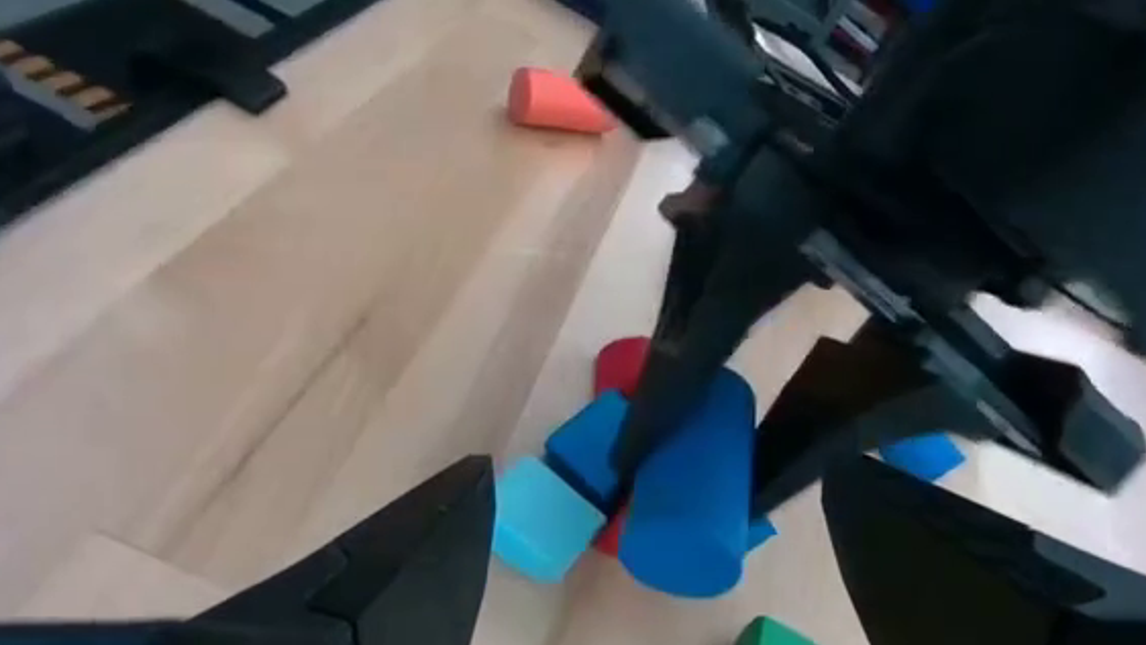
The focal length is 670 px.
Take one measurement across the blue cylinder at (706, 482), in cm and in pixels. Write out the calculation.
True span: about 2.8 cm
Endpoints: (642, 469), (749, 492)
Apparent span = sqrt((749 - 642)^2 + (492 - 469)^2) = 109 px
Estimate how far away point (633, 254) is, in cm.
35.0
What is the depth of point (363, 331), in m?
0.25
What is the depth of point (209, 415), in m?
0.21
